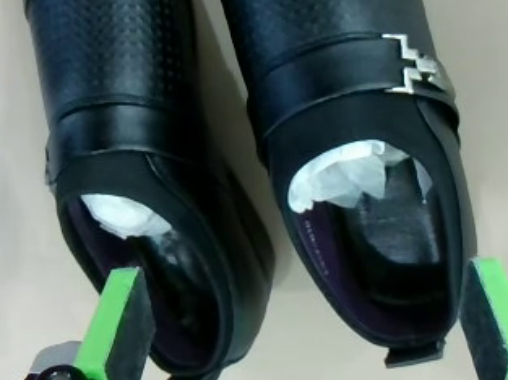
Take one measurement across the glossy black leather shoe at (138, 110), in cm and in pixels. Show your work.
Real size ≈ 7.0 cm
Endpoints: (50, 140), (196, 92)
Size in pixels = √((196 - 50)² + (140 - 92)²) = 154 px
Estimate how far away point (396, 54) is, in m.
0.219
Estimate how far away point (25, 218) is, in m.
0.356
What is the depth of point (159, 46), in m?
0.258
